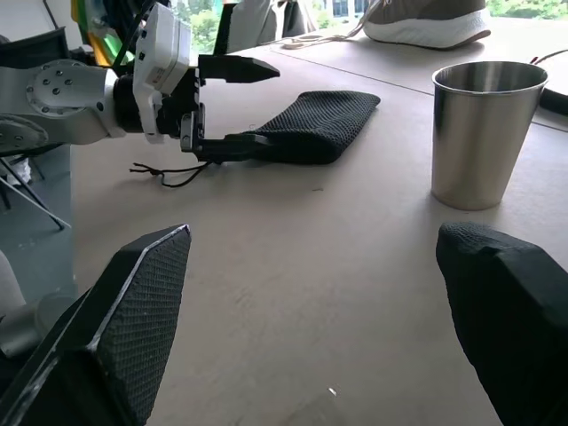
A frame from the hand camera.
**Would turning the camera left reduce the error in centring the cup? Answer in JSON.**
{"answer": "no"}

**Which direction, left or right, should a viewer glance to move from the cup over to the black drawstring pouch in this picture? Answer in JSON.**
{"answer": "left"}

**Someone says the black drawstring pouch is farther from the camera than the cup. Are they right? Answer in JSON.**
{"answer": "yes"}

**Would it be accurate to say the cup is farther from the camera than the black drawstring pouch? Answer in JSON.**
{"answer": "no"}

